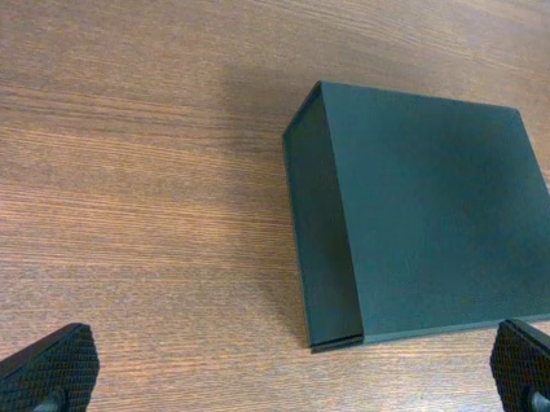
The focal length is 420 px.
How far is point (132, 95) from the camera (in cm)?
33.4
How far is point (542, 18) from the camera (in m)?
0.641
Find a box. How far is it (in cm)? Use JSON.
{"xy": [432, 250], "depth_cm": 28.2}
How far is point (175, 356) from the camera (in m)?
0.275
